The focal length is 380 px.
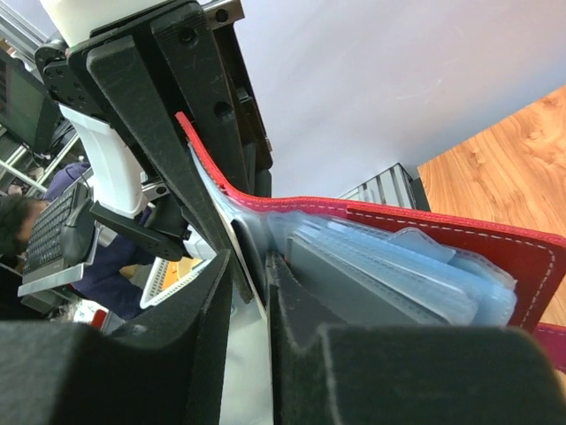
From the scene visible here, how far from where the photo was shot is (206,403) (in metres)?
0.08

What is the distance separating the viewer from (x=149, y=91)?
0.15 metres

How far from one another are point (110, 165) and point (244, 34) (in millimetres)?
315

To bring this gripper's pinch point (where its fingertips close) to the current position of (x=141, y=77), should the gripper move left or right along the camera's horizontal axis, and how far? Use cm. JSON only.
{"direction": "left", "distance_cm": 4.4}

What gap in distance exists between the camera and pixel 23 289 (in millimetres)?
732

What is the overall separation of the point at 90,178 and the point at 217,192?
55.0cm

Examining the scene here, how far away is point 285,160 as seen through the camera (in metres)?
0.72

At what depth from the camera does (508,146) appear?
56.6 cm

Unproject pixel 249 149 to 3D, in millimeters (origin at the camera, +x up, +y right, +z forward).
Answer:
(33, -18, 200)

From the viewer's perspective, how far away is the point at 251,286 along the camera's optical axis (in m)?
0.16

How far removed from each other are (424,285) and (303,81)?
21.50 inches

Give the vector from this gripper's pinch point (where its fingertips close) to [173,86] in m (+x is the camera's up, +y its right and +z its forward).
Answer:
(0.073, -0.034, 0.012)

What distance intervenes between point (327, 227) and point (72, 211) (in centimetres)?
54.7

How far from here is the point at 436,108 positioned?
632 mm

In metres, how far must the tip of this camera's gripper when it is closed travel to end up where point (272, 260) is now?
0.02

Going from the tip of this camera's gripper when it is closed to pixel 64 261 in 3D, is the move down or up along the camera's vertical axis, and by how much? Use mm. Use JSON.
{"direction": "down", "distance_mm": 53}

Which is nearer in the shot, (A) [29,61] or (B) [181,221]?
(B) [181,221]

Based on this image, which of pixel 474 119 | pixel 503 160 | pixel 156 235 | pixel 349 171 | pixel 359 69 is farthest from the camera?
pixel 349 171

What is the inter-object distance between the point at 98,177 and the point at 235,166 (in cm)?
29.1

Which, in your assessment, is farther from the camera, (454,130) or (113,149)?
(454,130)

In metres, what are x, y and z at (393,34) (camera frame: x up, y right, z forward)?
(0.261, 0.160, 0.559)

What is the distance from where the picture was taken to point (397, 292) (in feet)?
0.41

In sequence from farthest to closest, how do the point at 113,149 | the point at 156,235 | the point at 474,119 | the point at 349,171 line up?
the point at 349,171, the point at 474,119, the point at 156,235, the point at 113,149

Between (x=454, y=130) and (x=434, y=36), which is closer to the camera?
(x=434, y=36)

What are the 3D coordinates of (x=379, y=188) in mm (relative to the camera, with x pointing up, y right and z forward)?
(45, 178, 712)

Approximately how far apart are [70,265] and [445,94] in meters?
0.63

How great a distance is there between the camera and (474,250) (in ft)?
0.42
